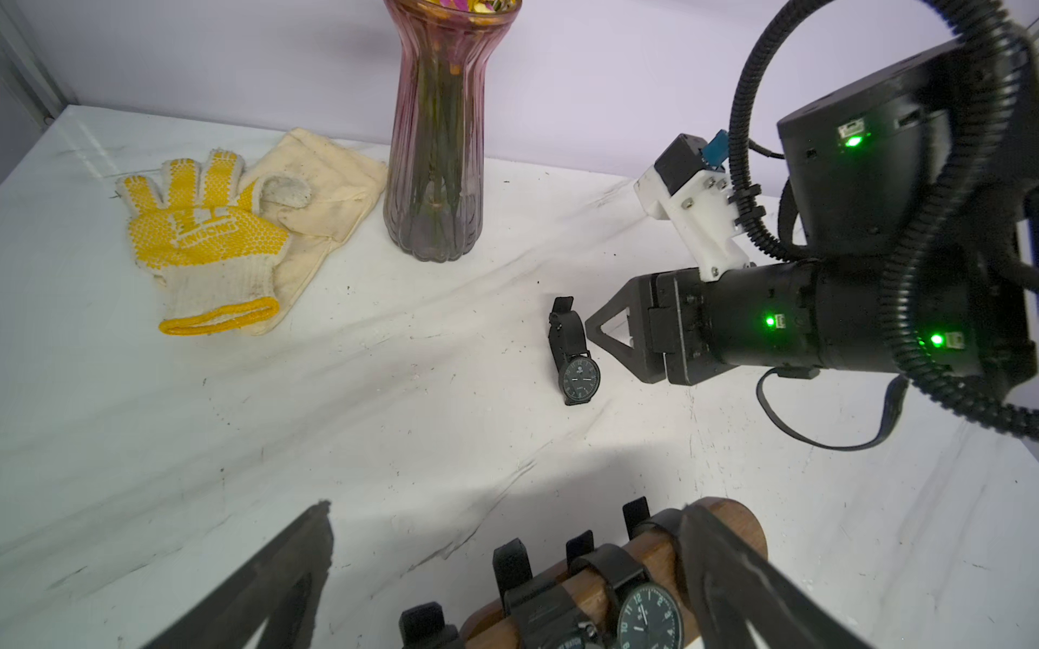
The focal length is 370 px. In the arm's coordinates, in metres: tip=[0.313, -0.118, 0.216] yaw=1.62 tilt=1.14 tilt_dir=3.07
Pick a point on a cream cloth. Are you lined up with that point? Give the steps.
Cream cloth: at (332, 192)
Spot straight below the gripper: (443, 582)
Gap right in the picture ≈ -0.155 m
Gap up in the picture ≈ 0.326 m
Picture right, in the arm's axes = (cos(yaw), sin(yaw)) = (cos(1.62), sin(1.62)) = (-0.049, 0.999)
Picture up, in the arm's axes = (-sin(yaw), cos(yaw)) = (-0.999, -0.049)
Move = gap right · picture right + gap up · picture up = -0.155 · (-0.049, 0.999) + 0.326 · (-0.999, -0.049) = (-0.318, -0.171) m
Goal = tip + move = (0.313, -0.118) + (-0.318, -0.171) = (-0.005, -0.289) m
Length of the move = √((-0.318)² + (-0.171)²) = 0.361 m
Lined up (within 0.02 m)? 0.361 ≥ 0.02, so no
